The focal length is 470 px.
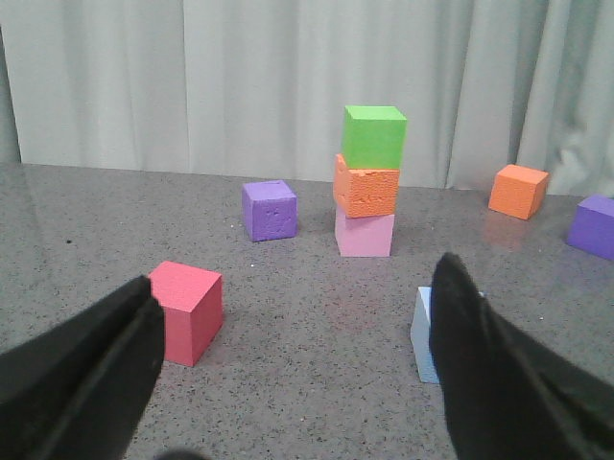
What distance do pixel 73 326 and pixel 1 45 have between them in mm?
847

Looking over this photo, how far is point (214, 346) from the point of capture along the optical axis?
439 millimetres

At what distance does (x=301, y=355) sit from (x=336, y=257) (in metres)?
0.18

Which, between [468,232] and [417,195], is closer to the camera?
[468,232]

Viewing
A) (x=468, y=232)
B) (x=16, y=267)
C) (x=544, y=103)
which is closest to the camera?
(x=16, y=267)

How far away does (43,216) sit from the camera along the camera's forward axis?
65.2cm

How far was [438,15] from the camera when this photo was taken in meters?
0.71

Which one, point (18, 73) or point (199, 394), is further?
point (18, 73)

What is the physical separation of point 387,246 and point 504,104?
330 mm

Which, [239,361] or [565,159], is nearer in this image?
[239,361]

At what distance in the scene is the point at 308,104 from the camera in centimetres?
76.6

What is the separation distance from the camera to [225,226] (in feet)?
2.13

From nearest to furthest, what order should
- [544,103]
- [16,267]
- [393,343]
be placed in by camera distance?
[393,343] < [16,267] < [544,103]

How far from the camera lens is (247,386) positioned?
0.40m

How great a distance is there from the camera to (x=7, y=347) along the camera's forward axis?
1.394 feet

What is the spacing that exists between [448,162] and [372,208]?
0.30 m

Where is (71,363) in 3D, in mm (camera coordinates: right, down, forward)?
(-36, 24, 73)

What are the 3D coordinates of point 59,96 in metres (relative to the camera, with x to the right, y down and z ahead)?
(-0.405, -0.184, 0.776)

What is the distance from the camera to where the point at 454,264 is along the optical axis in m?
0.10

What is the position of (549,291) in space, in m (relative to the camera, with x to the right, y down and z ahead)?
(0.278, 0.096, 0.546)

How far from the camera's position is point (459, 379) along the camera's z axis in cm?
9.7

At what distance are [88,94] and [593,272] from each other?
0.78 metres

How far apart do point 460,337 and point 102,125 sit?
0.81 meters
